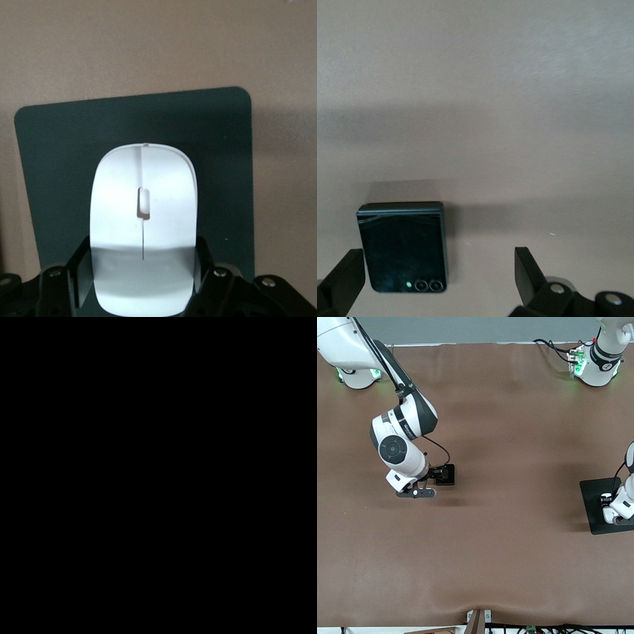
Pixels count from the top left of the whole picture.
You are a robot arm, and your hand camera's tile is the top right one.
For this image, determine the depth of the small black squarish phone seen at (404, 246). 210 millimeters
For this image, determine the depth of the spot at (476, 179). 212 millimeters
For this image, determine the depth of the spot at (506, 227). 223 millimeters
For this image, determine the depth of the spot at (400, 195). 215 millimeters
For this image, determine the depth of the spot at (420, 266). 216 millimeters
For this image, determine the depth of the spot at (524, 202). 217 millimeters
